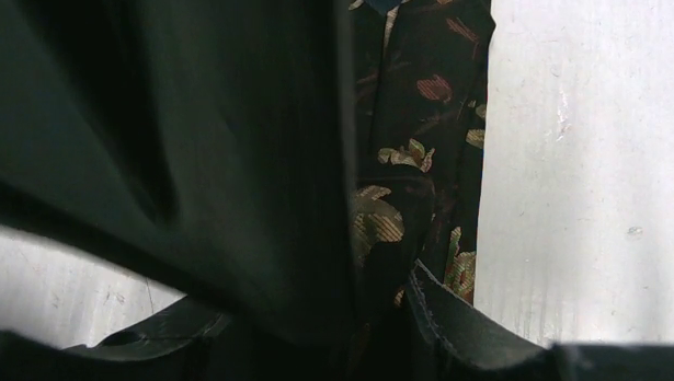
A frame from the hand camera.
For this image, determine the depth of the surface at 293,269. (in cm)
6.8
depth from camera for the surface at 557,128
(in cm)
17.0
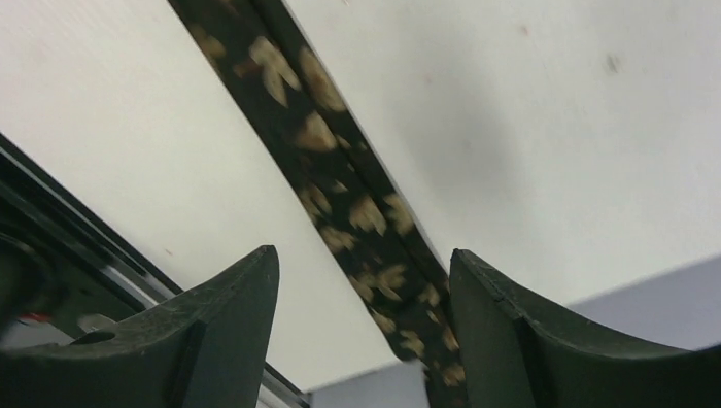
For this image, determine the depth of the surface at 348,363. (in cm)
38.8
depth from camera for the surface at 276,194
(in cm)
28.3
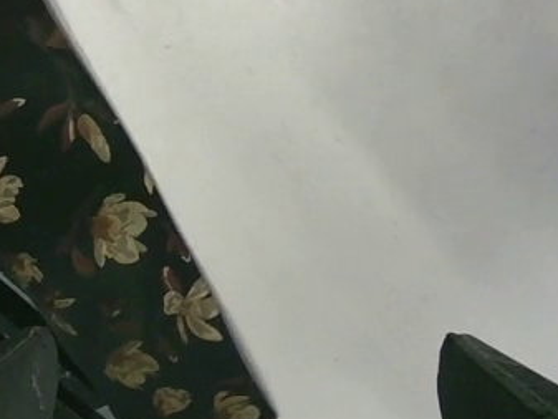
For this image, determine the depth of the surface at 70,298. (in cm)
29.9
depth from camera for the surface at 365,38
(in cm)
23.8
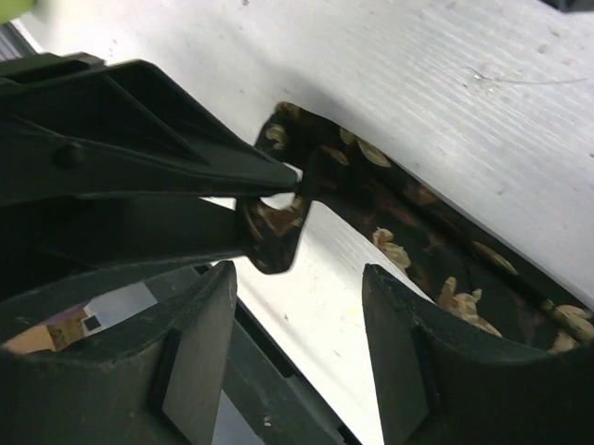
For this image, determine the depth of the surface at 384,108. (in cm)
18.1
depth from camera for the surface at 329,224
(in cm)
23.4
